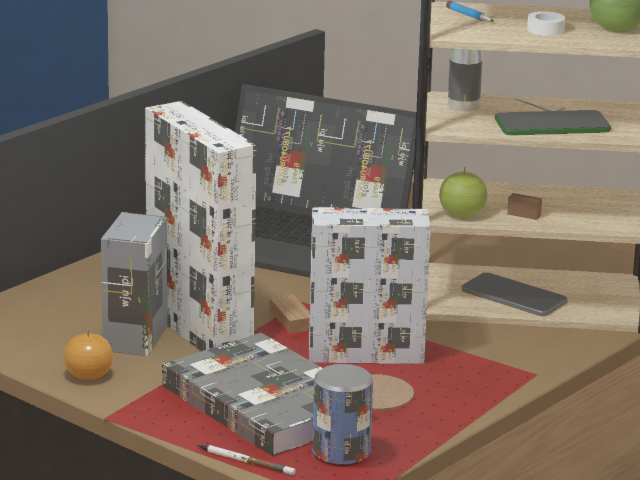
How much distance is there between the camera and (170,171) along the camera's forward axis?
309.9 centimetres

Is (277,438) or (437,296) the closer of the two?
(277,438)

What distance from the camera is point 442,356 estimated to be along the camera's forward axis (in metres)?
3.133

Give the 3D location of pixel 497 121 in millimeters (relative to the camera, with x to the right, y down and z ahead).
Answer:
(250, -167, 3175)

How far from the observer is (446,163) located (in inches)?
227.85

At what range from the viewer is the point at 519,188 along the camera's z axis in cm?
332.4

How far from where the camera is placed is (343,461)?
2831 millimetres

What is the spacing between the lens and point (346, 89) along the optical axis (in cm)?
580.3

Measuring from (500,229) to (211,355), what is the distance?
0.456m

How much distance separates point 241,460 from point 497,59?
9.650 ft

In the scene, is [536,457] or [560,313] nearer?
[560,313]

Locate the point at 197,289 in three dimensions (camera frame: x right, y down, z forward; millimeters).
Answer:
(-168, 68, 3100)

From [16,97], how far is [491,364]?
2.193m

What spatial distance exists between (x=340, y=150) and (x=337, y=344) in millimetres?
532

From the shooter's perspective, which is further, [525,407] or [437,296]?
[437,296]

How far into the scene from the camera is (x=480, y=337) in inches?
125.70

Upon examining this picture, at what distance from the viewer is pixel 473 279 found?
10.936 ft
